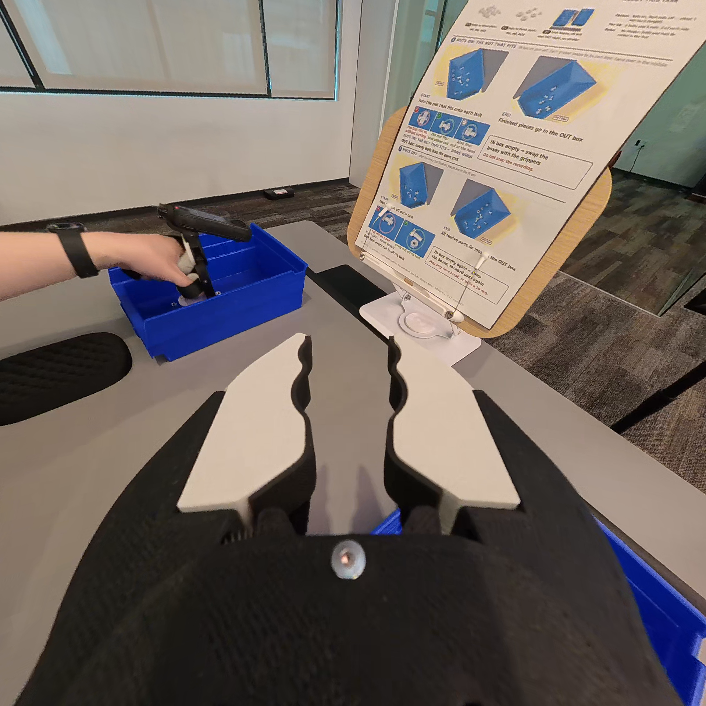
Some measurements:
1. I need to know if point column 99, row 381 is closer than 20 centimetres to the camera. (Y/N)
N
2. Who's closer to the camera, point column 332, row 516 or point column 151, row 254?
Point column 332, row 516, by the look of it.
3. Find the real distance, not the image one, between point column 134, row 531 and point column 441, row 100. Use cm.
approx 54.9 centimetres
